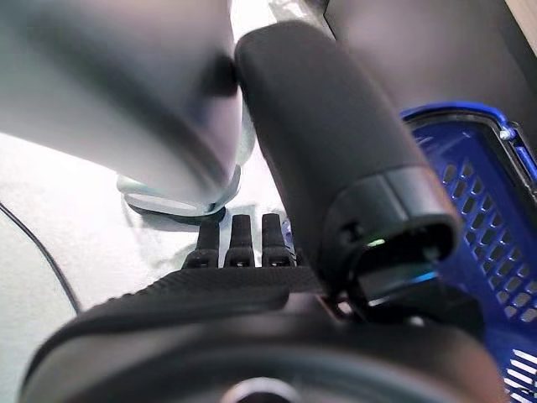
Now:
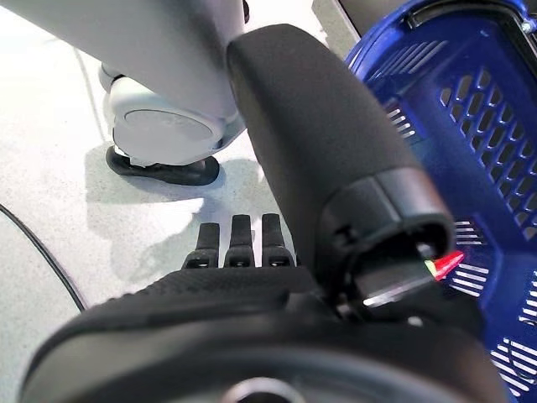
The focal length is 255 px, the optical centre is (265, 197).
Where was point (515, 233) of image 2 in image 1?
[497, 309]
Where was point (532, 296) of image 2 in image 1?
[509, 372]
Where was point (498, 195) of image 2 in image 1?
[481, 271]
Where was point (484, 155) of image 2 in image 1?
[468, 235]
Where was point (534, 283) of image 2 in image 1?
[512, 359]
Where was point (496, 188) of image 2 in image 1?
[479, 265]
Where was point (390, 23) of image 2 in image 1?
hidden
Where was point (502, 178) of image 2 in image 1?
[484, 257]
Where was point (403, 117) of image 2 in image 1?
hidden
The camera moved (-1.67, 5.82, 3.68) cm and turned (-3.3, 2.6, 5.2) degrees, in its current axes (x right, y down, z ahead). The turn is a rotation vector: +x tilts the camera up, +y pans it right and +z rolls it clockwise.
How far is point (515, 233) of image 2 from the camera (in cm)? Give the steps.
Same point in image 1: (497, 309)
Lens distortion: small
Without the rotation = (497, 309) rotated by (3.3, -2.6, -5.2) degrees = (480, 268)
Disparity in x = 480 - 515 = -35 px
Pixels from centre = 480 - 265 = 215 px
Depth = (focal length × move right - pixels from centre × move ahead) / disparity = (255 × (-1.67) - 215 × 3.68) / (-35) = (-425.85 - 791.2) / (-35) = -1217.05 / (-35) = 34.8 cm
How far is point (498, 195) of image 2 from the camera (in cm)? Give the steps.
Same point in image 1: (481, 271)
Lens distortion: small
Without the rotation = (481, 271) rotated by (3.3, -2.6, -5.2) degrees = (464, 235)
Disparity in y = 235 - 195 = 40 px
Pixels from centre = 235 - 197 = 38 px
Depth = (focal length × move down - pixels from centre × move ahead) / disparity = (255 × 5.82 - 38 × 3.68) / 40 = (1484.1 - 139.84) / 40 = 1344.26 / 40 = 33.6 cm
